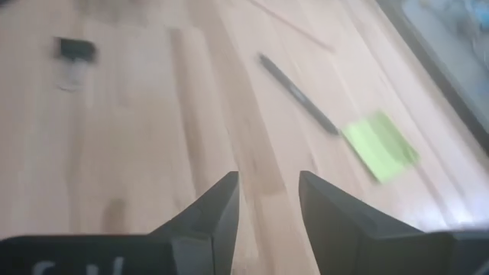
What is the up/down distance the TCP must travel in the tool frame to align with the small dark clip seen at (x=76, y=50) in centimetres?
5.2 cm up
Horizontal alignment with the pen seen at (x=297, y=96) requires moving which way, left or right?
right
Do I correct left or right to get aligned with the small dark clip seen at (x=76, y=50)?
left
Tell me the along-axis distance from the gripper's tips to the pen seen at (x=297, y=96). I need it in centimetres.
20.3 cm
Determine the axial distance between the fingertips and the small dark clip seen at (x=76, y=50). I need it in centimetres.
16.2 cm
